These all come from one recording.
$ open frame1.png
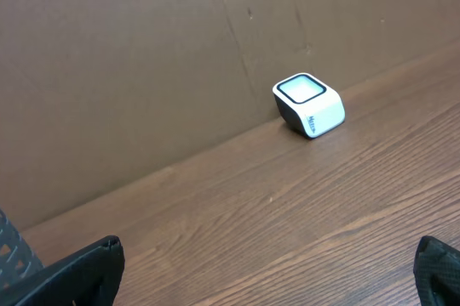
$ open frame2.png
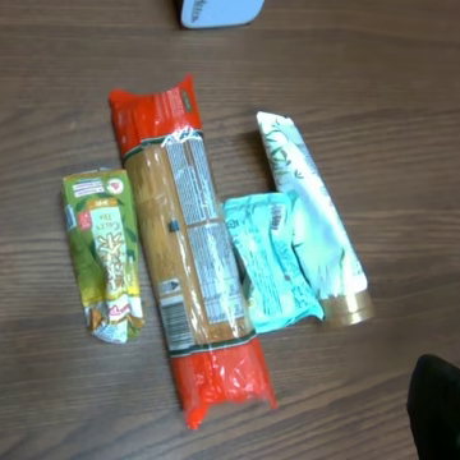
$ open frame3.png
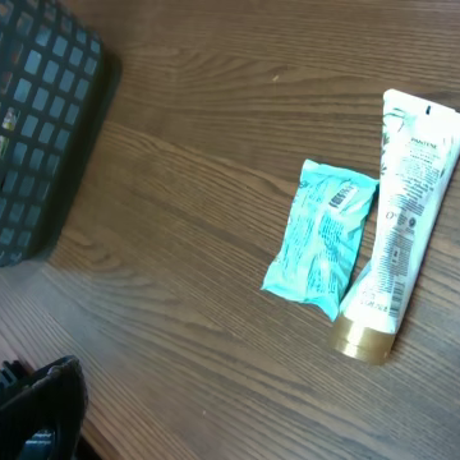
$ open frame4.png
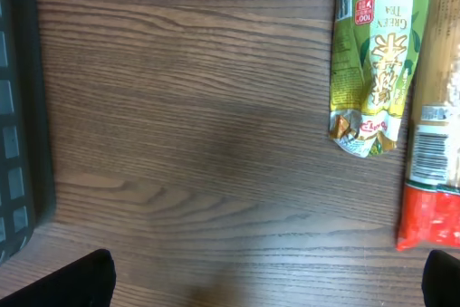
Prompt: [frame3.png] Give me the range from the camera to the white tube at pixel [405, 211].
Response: 30.8 centimetres.

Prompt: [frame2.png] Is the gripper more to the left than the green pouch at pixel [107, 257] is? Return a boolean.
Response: False

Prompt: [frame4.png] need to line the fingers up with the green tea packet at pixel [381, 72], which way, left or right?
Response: Right.

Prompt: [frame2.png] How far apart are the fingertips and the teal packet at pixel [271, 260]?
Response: 29.2 centimetres.

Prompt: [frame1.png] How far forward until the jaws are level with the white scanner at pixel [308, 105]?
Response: 41.0 centimetres.

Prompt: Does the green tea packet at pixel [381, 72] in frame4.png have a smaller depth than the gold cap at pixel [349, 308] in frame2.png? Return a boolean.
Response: True

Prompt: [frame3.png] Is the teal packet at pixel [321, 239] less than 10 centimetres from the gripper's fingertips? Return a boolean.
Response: False

